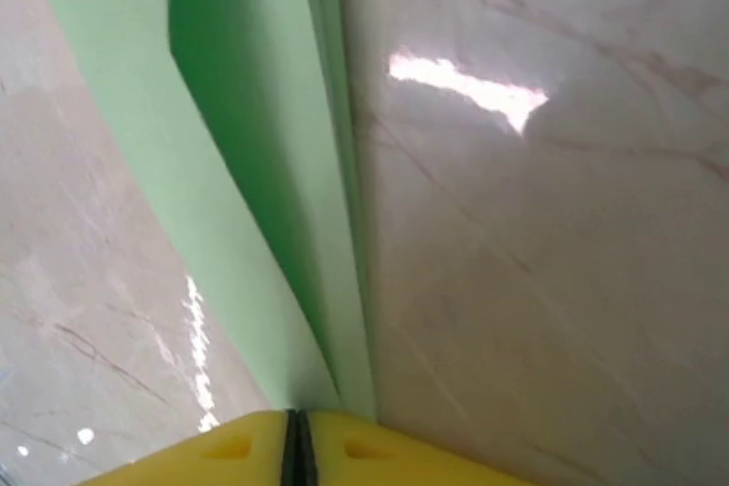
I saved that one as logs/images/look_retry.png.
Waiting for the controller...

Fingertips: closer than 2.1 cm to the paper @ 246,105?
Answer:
Nope.
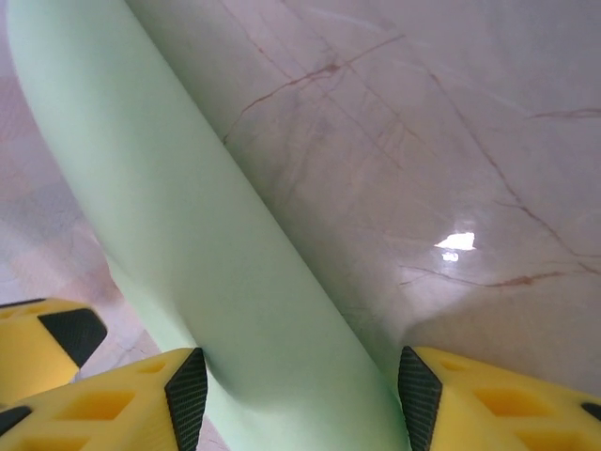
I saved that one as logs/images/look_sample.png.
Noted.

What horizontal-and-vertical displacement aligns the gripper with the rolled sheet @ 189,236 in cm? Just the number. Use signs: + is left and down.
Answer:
[3.0, -2.8]
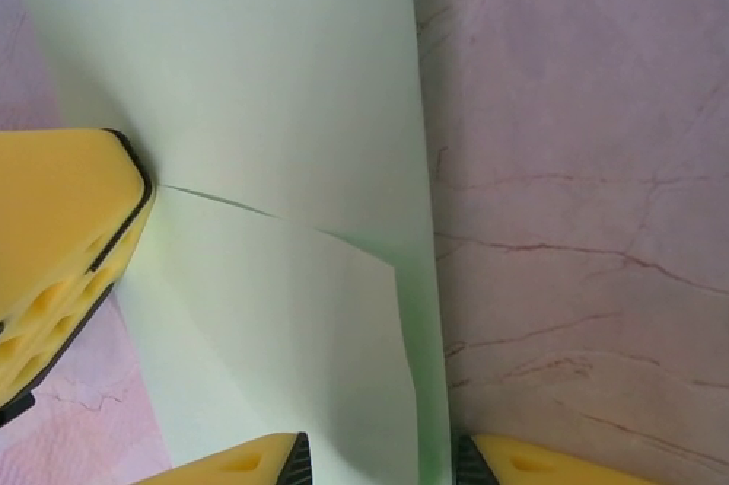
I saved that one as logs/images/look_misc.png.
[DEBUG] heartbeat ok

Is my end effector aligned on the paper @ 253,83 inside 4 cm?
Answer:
Nope.
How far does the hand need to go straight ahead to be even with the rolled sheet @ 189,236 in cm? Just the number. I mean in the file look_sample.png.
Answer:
1.8
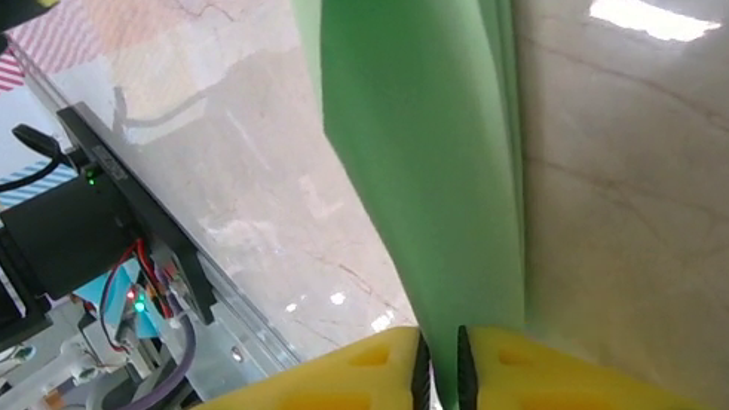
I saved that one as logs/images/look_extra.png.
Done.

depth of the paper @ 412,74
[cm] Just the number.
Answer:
7.1
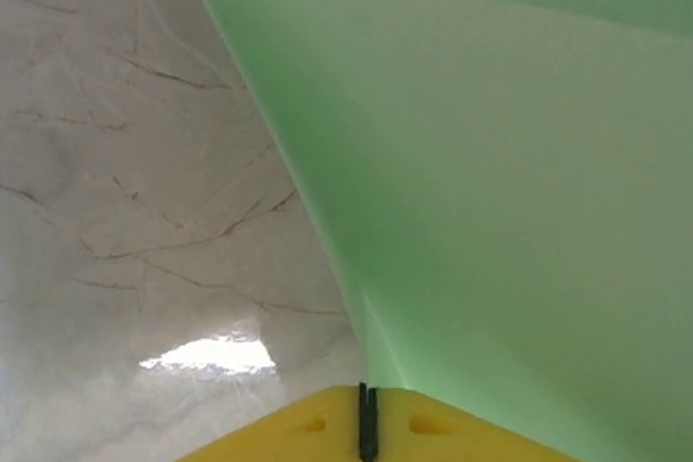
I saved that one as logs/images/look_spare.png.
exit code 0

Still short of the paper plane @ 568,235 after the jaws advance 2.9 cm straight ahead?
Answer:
Yep.
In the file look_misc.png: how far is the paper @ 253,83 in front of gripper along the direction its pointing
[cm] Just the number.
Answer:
2.1
